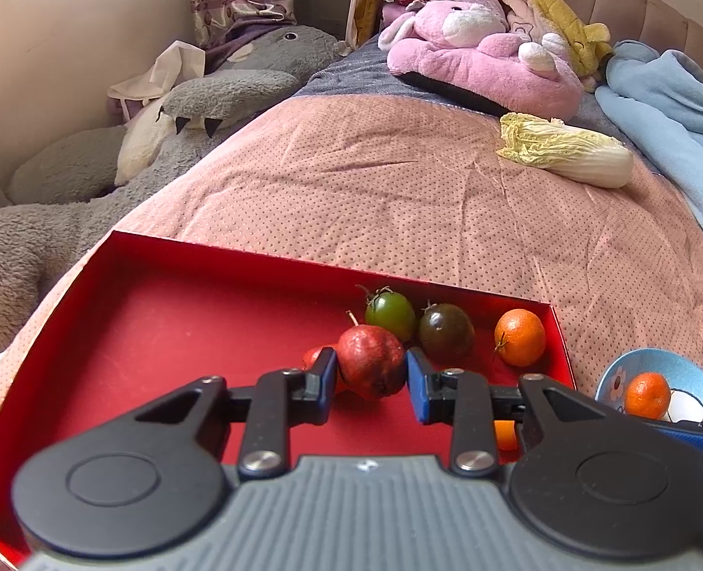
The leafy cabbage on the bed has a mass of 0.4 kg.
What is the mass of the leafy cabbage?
The leafy cabbage has a mass of 0.4 kg.
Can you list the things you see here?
Gripper, red tray, round fruits and tomatoes, leafy cabbage, blue bowl, plush toys, bedding.
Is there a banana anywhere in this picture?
No, there is no banana in view.
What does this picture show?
A gripper holds a round reddish fruit over a red tray on a bed, with other produce and plush toys around.
Is the napa cabbage at pixel (x=567, y=149) nearer than 20 cm to the camera or not?
no
